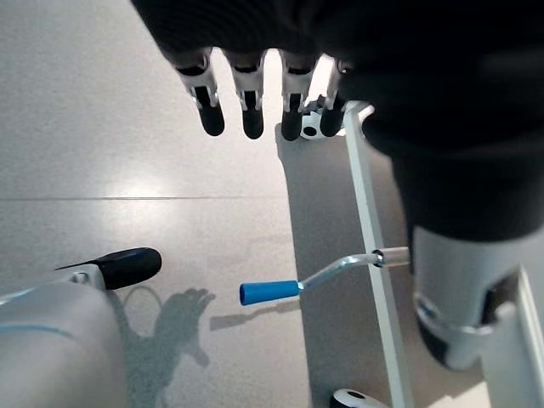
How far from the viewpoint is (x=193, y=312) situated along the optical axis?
20.98 inches

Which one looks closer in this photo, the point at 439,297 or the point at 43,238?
the point at 439,297

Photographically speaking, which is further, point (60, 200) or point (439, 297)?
point (60, 200)

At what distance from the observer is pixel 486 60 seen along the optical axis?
0.042 meters

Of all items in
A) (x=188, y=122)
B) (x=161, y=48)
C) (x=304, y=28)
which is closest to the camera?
(x=304, y=28)

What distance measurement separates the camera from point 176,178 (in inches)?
22.75

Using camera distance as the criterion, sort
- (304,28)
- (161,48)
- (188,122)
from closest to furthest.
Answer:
1. (304,28)
2. (161,48)
3. (188,122)

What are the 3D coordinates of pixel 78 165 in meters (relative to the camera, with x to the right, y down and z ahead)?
(-0.392, -0.102, 0.526)

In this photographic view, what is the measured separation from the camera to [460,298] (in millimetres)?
81

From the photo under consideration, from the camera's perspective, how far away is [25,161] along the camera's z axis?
496mm

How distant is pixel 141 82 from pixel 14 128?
0.253m

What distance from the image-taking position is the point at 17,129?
0.499 m

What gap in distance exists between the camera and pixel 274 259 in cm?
62.5

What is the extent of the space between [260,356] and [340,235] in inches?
14.29

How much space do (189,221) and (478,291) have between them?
1.825ft

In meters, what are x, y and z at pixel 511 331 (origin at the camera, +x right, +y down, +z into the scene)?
(0.195, 0.095, 0.220)

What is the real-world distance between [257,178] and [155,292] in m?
0.333

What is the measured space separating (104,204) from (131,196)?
4.9 cm

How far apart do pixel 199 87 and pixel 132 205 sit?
471mm

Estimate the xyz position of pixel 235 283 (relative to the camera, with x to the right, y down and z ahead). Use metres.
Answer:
(-0.093, 0.144, 0.577)

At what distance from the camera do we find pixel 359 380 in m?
0.652

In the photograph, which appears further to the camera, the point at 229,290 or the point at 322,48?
the point at 229,290

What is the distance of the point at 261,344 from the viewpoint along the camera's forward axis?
0.568 m
